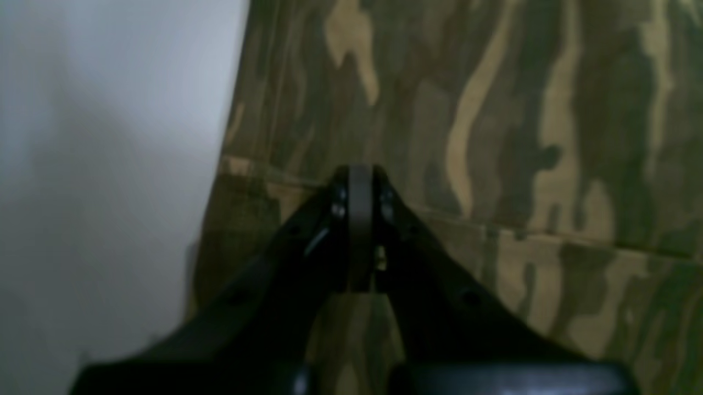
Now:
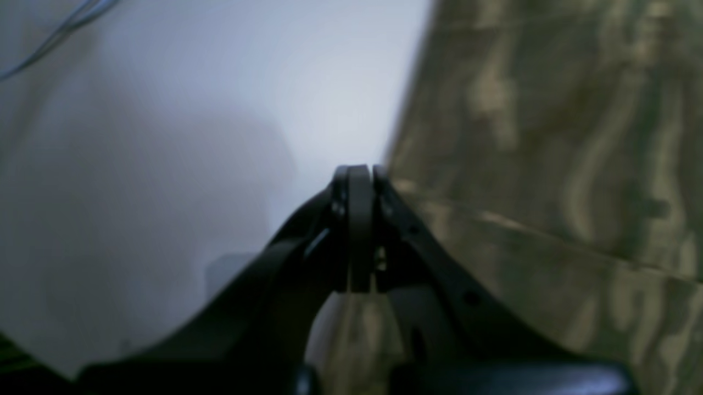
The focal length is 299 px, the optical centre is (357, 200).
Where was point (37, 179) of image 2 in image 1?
out of view
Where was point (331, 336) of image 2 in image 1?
hidden
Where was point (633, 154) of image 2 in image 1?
[534, 85]
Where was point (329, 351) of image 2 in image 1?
hidden
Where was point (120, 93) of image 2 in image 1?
out of view
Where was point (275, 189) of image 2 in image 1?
[101, 182]
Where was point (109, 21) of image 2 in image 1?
out of view
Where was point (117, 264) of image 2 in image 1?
out of view
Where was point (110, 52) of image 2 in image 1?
out of view
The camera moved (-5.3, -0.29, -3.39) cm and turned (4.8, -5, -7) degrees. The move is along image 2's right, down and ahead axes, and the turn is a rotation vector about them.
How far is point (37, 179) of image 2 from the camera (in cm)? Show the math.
Same point in image 1: out of view, so can't triangulate
Depth ≈ 20.4 cm
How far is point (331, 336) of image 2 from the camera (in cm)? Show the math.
Same point in image 1: hidden, so can't triangulate
Depth ≈ 16.4 cm
